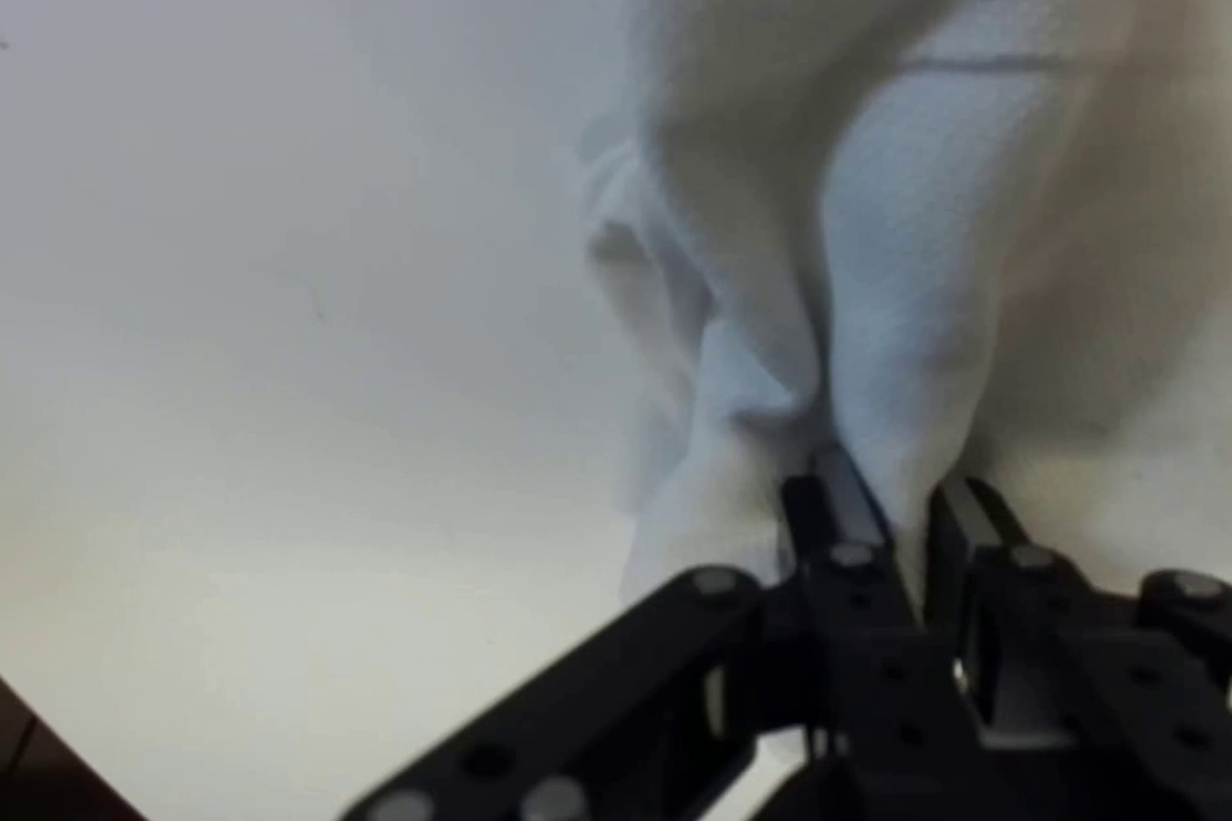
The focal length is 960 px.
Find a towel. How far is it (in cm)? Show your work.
Position in the image: (845, 258)
Opposite edges: (591, 267), (1228, 265)
Size in pixels = sqrt((1228 - 591)^2 + (267 - 265)^2) = 637 px
Physical size ≈ 11.0 cm
Distance = focal length * physical size / size in pixels = 960 * 11.0 / 637 = 16.6 cm
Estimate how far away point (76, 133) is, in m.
0.179
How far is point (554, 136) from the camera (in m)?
0.170
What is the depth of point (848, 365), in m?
0.159
